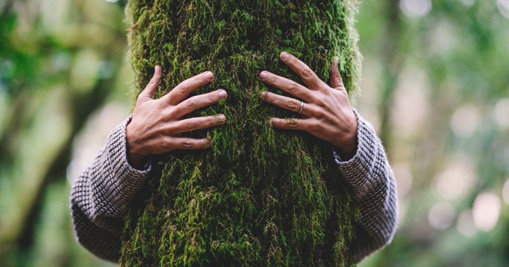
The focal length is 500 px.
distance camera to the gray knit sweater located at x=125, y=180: 740 millimeters
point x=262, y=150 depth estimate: 721 millimeters
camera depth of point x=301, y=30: 758 millimeters
